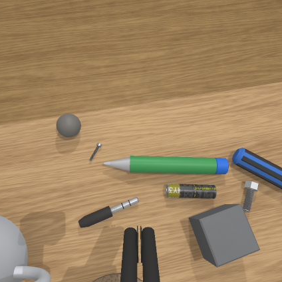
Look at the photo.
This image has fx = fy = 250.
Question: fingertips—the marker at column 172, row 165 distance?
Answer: 0.095 meters away.

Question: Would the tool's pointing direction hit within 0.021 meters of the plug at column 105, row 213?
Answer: no

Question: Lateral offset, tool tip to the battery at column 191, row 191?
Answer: It comes to 0.053 meters to the right.

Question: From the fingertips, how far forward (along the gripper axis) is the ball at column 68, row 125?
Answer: Around 0.096 meters forward.

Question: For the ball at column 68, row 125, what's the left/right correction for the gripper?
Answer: Around 0.070 meters to the left.

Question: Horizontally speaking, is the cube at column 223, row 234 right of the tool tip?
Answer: yes

